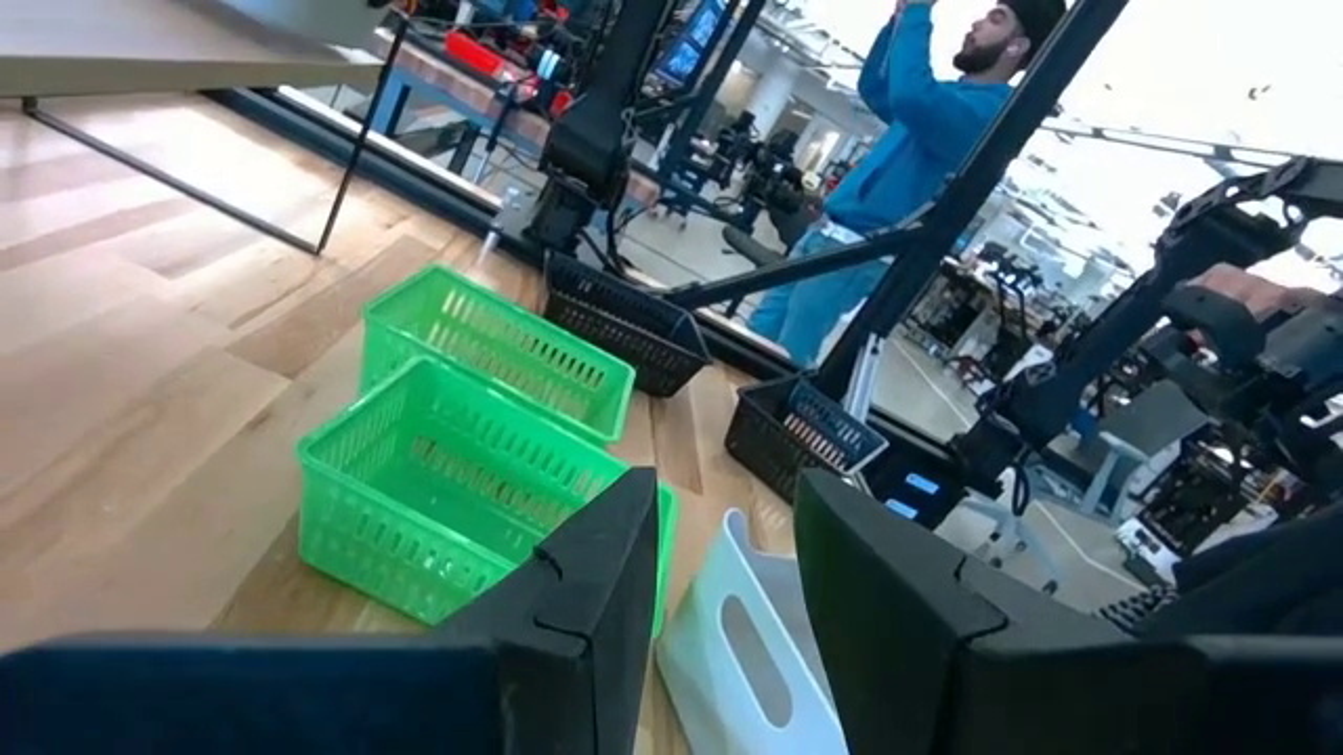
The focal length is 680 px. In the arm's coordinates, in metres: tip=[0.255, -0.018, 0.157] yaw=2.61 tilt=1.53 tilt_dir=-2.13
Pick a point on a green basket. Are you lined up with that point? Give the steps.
Green basket: at (441, 317)
Spot straight below the gripper: below the picture
Offset right in the picture ≈ -0.110 m
Offset up in the picture ≈ 0.343 m
Picture right, in the arm's axes = (cos(yaw), sin(yaw)) = (cos(2.61), sin(2.61)) = (-0.862, 0.507)
Picture up, in the arm's axes = (-sin(yaw), cos(yaw)) = (-0.507, -0.862)
Move = offset right × picture right + offset up × picture up = -0.110 × (-0.862, 0.507) + 0.343 × (-0.507, -0.862) = (-0.079, -0.351) m
Target = tip + move = (0.255, -0.018) + (-0.079, -0.351) = (0.176, -0.369) m
Length of the move = √((-0.079)² + (-0.351)²) = 0.360 m
Lined up (within 0.02 m)? 0.360 ≥ 0.02, so no
